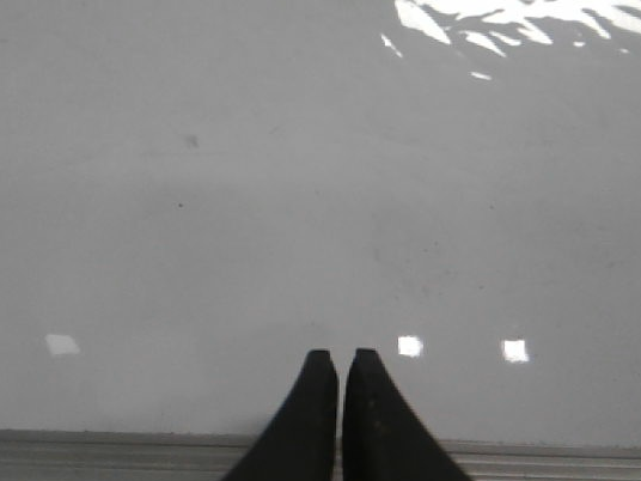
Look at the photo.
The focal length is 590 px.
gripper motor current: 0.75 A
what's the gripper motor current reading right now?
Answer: 0.75 A
Tell me the distance between the camera and the whiteboard at pixel (x=319, y=201). In centimeters, please. Round it. Just the number.
Answer: 16
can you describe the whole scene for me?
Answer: a smooth, glossy grey-white surface that looks like a whiteboard fills most of the view, with a few faint smudges and bright reflections on it. a grey metal-looking strip runs along the bottom edge. two dark gripper fingers poke up from the bottom, close together.
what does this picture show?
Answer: it shows a robot's dark gripper fingers in front of a mostly blank, shiny grey-white board with a metallic edge along the bottom.
